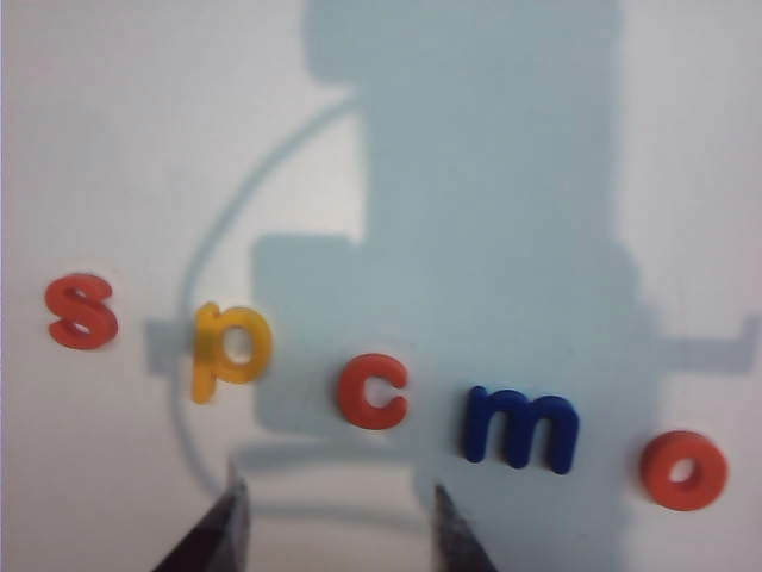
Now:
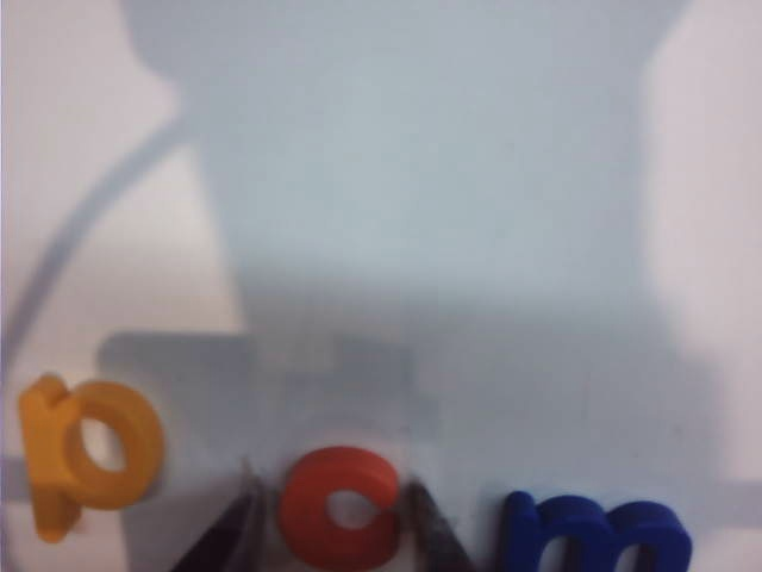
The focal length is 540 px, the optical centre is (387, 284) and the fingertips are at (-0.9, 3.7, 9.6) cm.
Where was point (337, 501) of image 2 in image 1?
[370, 384]
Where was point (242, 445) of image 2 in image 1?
[318, 349]
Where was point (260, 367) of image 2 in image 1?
[336, 291]
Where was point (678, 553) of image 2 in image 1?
[570, 425]
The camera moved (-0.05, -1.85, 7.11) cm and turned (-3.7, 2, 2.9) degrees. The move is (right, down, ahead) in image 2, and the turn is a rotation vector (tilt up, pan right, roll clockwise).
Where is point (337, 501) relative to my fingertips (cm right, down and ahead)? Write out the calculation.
Match in image 1: (370, 384)
Lens distortion: small
Without the rotation = (370, 384) rotated by (3.7, -2, -2.9) degrees = (356, 350)
Disparity in y = 350 - 501 = -151 px
Pixels from centre = 350 - 284 = 66 px
Depth = (focal length × move down - pixels from centre × move ahead) / disparity = (540 × (-1.85) - 66 × 7.11) / (-151) = (-999 - 469.26) / (-151) = -1468.26 / (-151) = 9.7 cm
Right of the camera = (x - centre x) × depth / focal length = (337 - 387) × 9.7 / 540 = -0.9 cm
Down from the camera = (y - centre y) × depth / focal length = (501 - 284) × 9.7 / 540 = 3.9 cm
Offset = (right, down, depth) - fingertips = (-0.9, 3.9, 9.7) - (-0.9, 3.7, 9.6) = (0.0, 0.2, 0.1) cm
Between the fingers? yes
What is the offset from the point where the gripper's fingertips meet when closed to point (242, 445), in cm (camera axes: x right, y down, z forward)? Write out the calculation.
Match in image 1: (318, 349)
Lens distortion: small
Without the rotation = (318, 349) rotated by (3.7, -2, -2.9) degrees = (302, 318)
Disparity in y = 318 - 445 = -127 px
Pixels from centre = 318 - 284 = 34 px
Depth = (focal length × move down - pixels from centre × move ahead) / disparity = (540 × (-1.85) - 34 × 7.11) / (-127) = (-999 - 241.74) / (-127) = -1240.74 / (-127) = 9.8 cm
Right of the camera = (x - centre x) × depth / focal length = (242 - 387) × 9.8 / 540 = -2.6 cm
Down from the camera = (y - centre y) × depth / focal length = (445 - 284) × 9.8 / 540 = 2.9 cm
Offset = (right, down, depth) - fingertips = (-2.6, 2.9, 9.8) - (-0.9, 3.7, 9.6) = (-1.7, -0.8, 0.2) cm
Between the fingers? maybe
